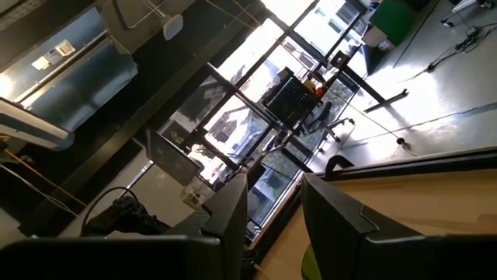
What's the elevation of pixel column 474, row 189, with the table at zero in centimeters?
0.0 cm

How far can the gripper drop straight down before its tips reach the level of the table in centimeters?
26.6 cm

